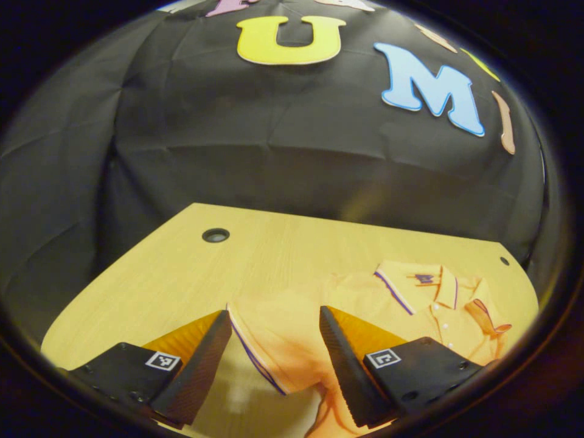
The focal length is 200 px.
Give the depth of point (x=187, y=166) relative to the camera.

50.0cm

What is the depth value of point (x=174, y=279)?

21.8cm

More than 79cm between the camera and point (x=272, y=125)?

no

